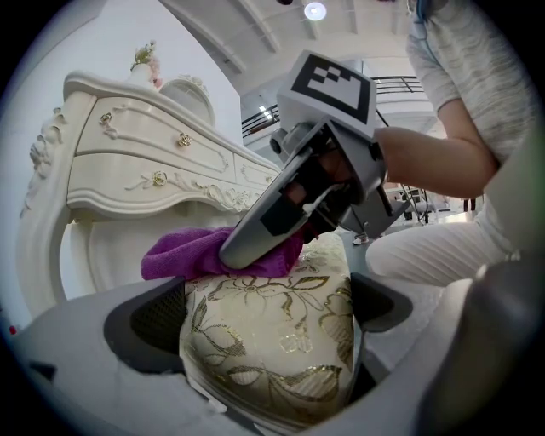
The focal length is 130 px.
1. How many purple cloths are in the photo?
Just one.
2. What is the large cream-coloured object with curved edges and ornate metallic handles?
It is a piece of furniture with drawers, like a dresser or vanity table.
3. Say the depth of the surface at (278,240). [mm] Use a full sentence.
The range from the camera to the surface at (278,240) is 104 millimetres.
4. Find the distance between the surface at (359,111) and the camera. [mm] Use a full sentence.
From where the picture was taken, the surface at (359,111) is about 73 millimetres away.
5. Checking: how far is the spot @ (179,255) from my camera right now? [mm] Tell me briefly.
The spot @ (179,255) appears at a camera distance of 105 millimetres.
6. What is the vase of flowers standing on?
The vase of flowers is standing on top of the dresser.
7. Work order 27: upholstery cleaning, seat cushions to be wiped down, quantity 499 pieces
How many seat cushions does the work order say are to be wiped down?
The work order says 499 pieces are to be wiped down.
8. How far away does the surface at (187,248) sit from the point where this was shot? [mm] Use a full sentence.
Along the camera's viewing axis, the surface at (187,248) is 108 millimetres out.
